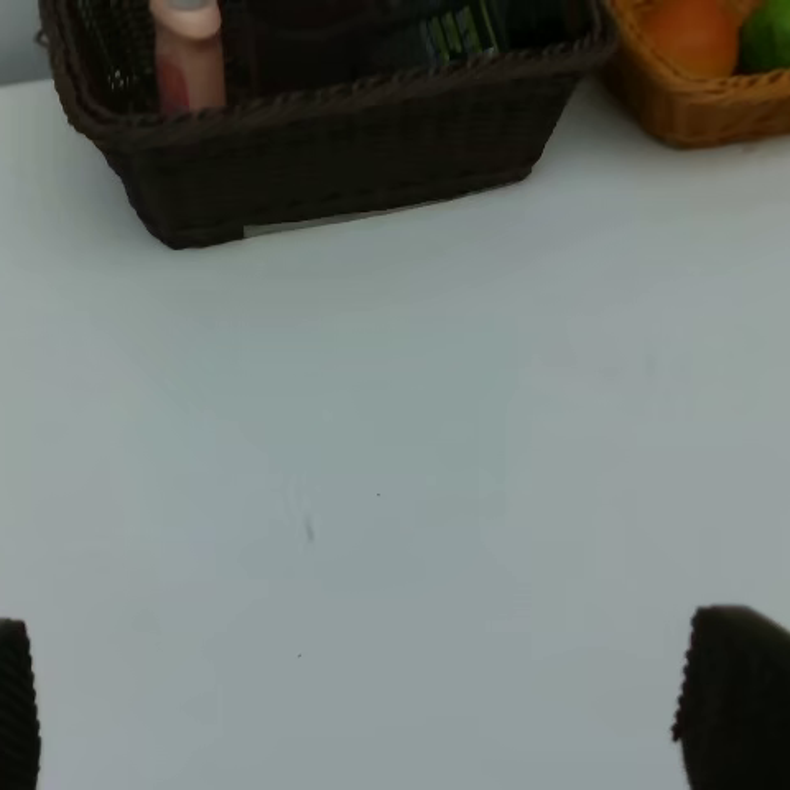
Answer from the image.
Operator: After a 30 cm push forward along its pointing axis, is the end effector still shy of the dark basket located at (336, 155)? Return a boolean.
Robot: True
